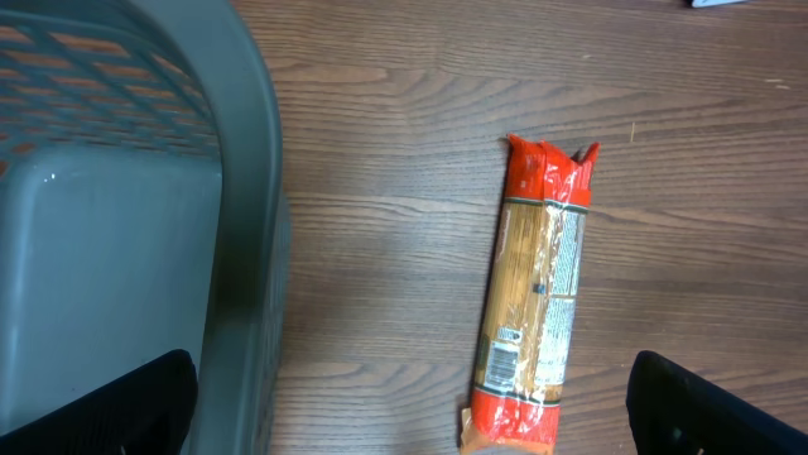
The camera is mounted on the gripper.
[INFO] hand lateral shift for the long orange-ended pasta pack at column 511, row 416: Right: 3.9 in.
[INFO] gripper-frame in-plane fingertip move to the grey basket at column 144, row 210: Left: 9.1 in and down: 2.8 in.
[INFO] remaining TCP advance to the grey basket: 10.2 in.
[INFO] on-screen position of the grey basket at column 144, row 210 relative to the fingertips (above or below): Above.
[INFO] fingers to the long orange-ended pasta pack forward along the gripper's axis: 7.6 in.
